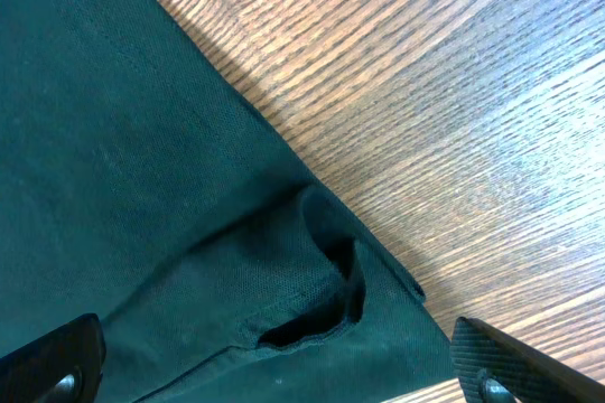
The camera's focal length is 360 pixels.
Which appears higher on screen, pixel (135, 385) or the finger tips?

The finger tips are higher in the picture.

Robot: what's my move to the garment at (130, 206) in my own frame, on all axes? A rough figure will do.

Roughly 63 mm left, 8 mm up and 59 mm forward.

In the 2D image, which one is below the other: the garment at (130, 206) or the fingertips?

The fingertips appear below the garment at (130, 206) in the 2D image.

